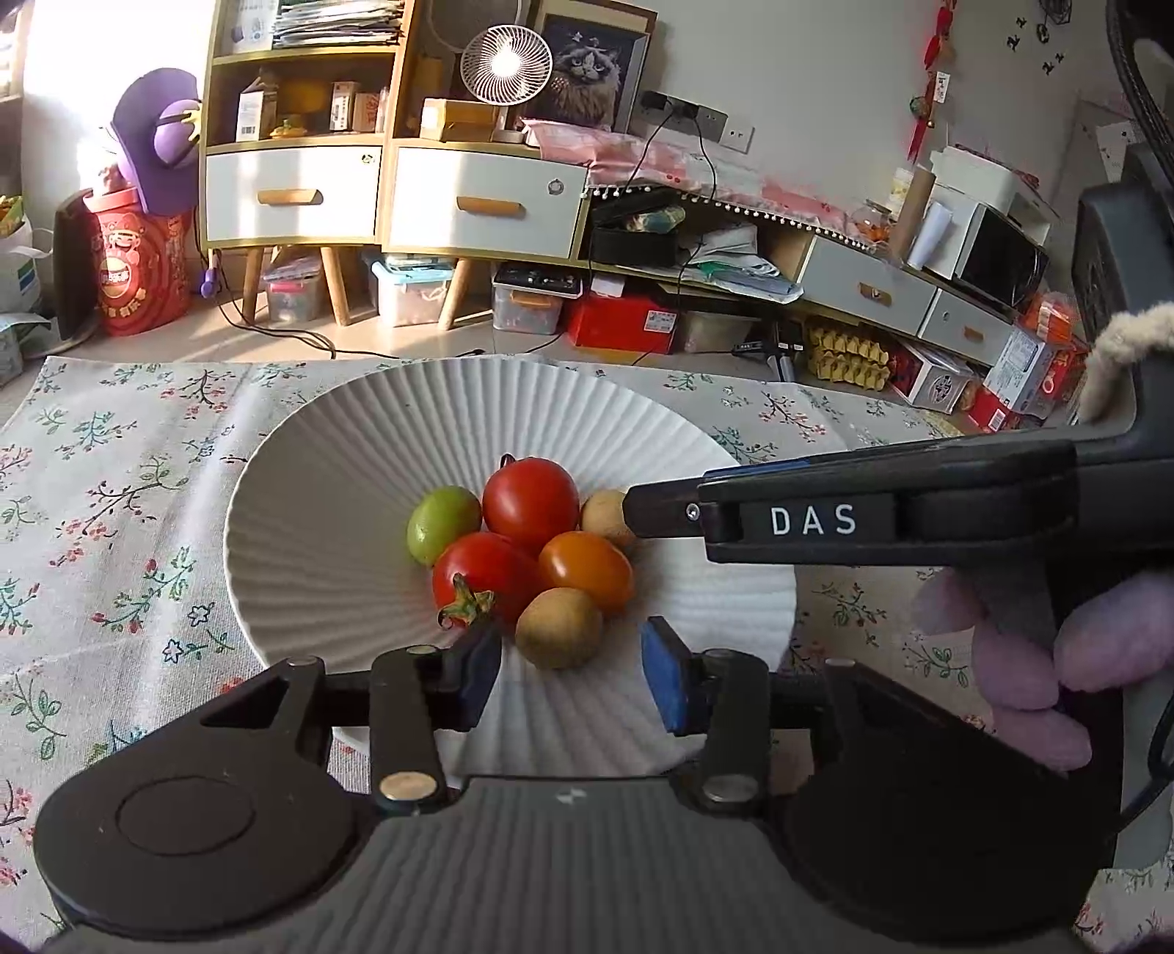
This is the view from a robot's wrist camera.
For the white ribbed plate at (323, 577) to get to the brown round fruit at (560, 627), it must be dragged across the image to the right.
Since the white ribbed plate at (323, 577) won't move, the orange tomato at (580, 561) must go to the left in the image to meet it.
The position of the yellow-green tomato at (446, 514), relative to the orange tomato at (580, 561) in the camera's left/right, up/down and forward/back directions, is 49 mm left, 16 mm up and 10 mm forward.
